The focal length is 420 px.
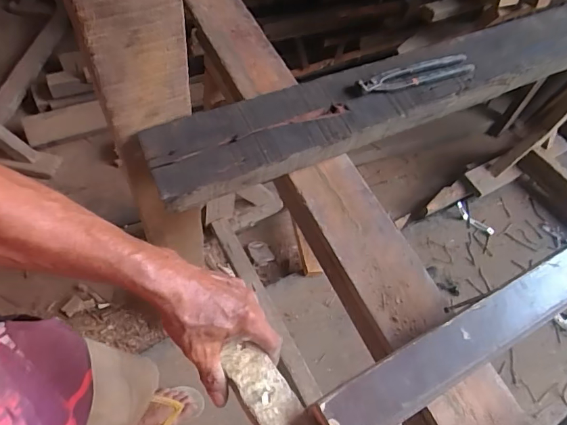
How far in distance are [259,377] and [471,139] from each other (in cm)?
166.9

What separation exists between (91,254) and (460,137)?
173.7cm

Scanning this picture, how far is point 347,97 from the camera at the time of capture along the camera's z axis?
26.57 inches

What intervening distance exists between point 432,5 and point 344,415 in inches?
46.75

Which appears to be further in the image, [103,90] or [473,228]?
[473,228]

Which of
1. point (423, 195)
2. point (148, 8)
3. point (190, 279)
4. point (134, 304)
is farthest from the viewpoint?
point (423, 195)

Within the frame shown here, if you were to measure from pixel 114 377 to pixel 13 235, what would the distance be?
379 millimetres

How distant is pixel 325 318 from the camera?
130.1cm

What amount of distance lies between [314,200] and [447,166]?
1295 mm

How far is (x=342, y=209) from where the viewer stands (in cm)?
64.4

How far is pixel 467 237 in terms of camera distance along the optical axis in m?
1.506

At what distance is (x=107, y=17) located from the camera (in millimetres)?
454

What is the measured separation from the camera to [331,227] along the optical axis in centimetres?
62.3

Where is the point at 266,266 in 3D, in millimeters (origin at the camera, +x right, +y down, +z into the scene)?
(-57, 180, 1399)

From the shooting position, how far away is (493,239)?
4.911 ft

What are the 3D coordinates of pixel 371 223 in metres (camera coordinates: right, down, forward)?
(0.131, 0.017, 0.633)

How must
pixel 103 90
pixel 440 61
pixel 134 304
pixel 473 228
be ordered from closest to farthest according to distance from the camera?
pixel 103 90, pixel 440 61, pixel 134 304, pixel 473 228

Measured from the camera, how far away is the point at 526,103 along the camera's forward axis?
1.744 m

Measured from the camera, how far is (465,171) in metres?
1.589

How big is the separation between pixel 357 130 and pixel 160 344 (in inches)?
34.01

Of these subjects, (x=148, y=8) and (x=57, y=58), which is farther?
(x=57, y=58)

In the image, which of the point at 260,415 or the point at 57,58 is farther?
the point at 57,58

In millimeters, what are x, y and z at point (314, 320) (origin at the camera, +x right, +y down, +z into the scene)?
(94, 330, 1294)
